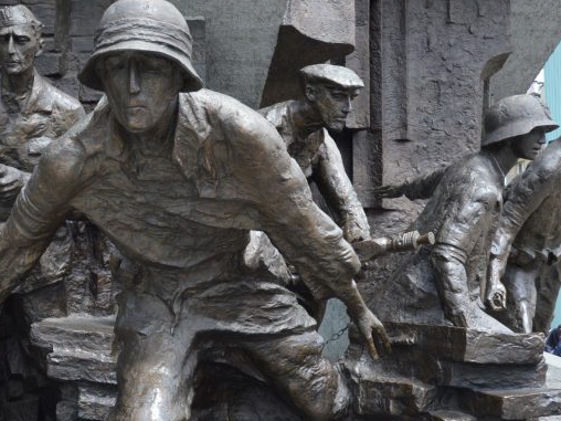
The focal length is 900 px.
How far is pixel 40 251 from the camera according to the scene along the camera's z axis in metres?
4.26

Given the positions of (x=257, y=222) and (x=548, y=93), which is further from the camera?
(x=548, y=93)

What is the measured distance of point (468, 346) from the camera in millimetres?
4428

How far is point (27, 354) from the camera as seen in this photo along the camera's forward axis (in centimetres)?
610

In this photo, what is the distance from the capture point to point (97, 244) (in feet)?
19.9

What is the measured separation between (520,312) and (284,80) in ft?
10.8

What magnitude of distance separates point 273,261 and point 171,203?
41.6 inches

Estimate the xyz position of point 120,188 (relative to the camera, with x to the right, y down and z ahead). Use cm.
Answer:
(-74, -10, 412)

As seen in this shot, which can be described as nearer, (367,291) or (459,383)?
(459,383)

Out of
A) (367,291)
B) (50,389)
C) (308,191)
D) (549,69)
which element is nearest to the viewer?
(308,191)

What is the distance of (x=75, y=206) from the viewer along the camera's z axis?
416 cm

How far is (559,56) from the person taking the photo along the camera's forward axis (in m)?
18.7

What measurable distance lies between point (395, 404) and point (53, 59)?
11.2ft

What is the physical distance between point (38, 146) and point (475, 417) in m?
3.11

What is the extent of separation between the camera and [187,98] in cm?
390

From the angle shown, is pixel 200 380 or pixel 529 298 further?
pixel 529 298

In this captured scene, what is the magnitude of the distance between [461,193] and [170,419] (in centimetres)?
223

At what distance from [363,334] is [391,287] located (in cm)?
82

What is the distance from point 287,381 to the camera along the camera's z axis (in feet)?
15.1

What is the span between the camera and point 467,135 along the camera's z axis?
867 cm

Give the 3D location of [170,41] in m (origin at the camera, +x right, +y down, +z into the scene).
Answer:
(-0.45, -0.69, 3.65)

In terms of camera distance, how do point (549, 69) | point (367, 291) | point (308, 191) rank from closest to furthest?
point (308, 191), point (367, 291), point (549, 69)

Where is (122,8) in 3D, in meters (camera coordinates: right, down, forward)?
(-0.65, -0.83, 3.67)
